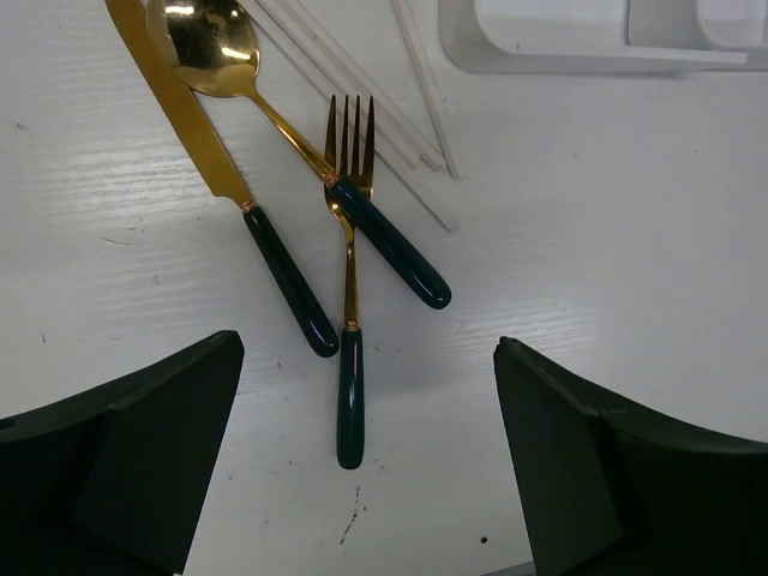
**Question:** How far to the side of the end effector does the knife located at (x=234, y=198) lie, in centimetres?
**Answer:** 6.3 centimetres left

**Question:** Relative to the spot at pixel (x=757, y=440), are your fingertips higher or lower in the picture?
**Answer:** higher

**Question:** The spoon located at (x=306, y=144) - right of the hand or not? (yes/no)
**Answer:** no

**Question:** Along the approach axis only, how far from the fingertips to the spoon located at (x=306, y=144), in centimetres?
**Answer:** 10.9 centimetres

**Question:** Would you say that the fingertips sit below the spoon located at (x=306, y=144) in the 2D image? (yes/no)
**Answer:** yes

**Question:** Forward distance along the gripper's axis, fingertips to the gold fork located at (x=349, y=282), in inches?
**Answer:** 2.8 inches

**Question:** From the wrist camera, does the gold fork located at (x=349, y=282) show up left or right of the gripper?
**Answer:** left

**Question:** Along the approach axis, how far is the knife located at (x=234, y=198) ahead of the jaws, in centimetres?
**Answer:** 8.8 centimetres

